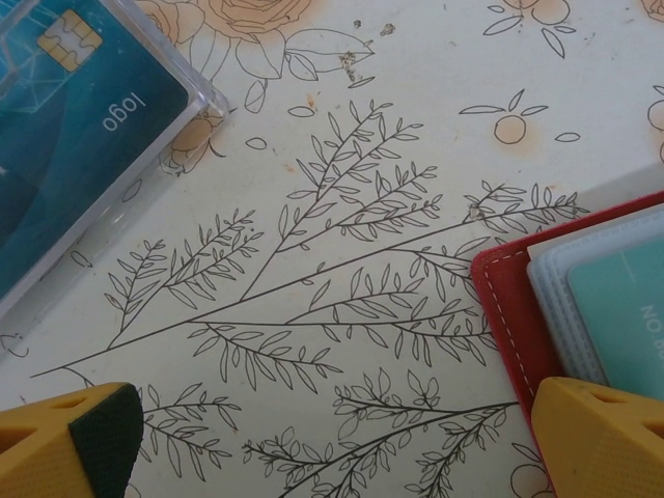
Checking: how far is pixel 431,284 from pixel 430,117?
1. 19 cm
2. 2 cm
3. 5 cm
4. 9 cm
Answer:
3.
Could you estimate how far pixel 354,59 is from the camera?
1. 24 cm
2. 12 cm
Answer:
2.
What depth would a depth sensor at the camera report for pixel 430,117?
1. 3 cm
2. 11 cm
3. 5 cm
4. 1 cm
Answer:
2.
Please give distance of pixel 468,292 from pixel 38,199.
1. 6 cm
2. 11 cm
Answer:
2.
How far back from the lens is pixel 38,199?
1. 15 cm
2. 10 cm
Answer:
2.
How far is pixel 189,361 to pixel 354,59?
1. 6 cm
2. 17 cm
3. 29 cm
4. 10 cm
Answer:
4.
